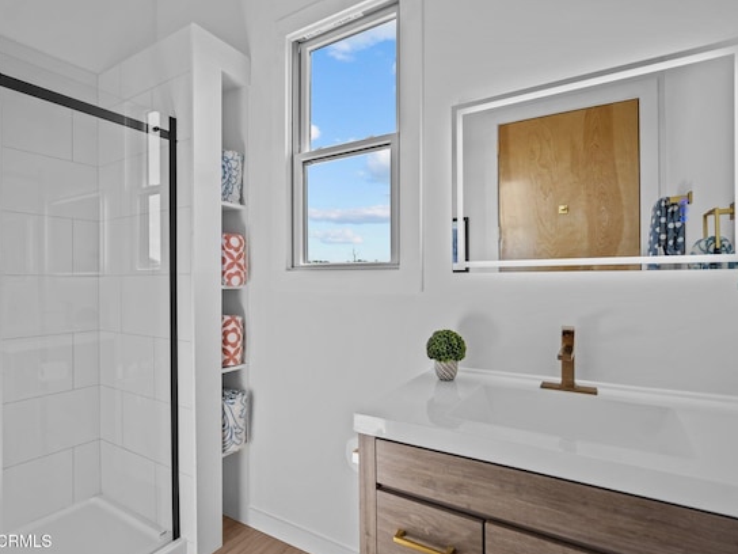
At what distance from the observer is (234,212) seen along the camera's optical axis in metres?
2.08

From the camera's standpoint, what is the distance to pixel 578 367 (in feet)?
4.21

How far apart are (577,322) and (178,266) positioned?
5.14ft

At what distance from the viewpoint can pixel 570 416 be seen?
3.78 ft

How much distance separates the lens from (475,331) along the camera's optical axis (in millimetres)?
1438

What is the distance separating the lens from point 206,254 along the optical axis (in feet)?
5.92

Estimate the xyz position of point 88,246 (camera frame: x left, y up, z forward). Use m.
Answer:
(1.06, 0.12, 1.57)

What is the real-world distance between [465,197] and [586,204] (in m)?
0.38

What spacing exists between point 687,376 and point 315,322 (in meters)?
1.29

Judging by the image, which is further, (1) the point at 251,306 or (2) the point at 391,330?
(1) the point at 251,306

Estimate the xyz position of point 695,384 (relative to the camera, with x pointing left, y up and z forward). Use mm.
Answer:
(-880, -291, 1139)

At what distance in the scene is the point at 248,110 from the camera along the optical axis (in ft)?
6.64

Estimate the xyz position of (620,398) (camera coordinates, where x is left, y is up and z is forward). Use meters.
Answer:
(-0.70, -0.34, 1.17)

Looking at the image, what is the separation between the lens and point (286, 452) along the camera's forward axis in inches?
75.0

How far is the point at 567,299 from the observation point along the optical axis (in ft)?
4.28

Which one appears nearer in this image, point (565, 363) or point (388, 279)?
point (565, 363)

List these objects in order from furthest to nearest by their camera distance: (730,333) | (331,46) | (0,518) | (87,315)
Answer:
(331,46), (87,315), (0,518), (730,333)

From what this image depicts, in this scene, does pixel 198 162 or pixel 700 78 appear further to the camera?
pixel 198 162

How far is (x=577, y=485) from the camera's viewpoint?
0.80 meters

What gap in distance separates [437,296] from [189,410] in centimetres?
115

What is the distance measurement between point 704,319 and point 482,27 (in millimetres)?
1135

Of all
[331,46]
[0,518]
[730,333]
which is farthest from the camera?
[331,46]

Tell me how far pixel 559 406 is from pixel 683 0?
117cm
